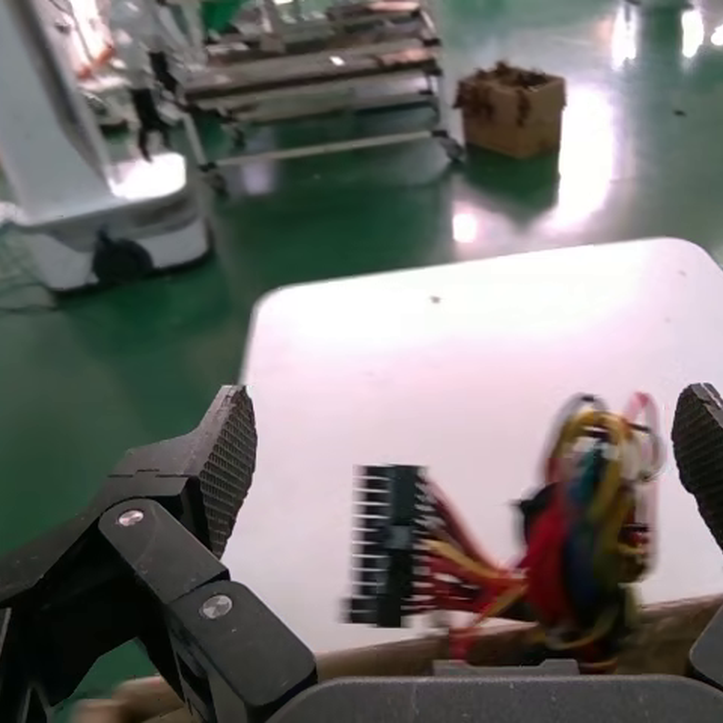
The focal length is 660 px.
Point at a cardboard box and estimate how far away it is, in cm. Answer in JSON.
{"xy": [512, 98], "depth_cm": 266.4}
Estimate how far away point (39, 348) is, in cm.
214.6
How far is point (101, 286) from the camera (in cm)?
240.6
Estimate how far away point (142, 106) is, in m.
1.983
